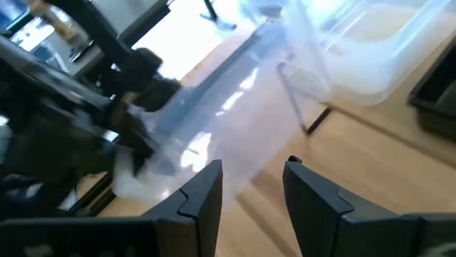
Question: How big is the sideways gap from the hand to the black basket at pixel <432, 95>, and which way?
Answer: 19.6 centimetres to the right

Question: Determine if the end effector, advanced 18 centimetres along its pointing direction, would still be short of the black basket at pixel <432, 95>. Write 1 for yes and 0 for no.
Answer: 0

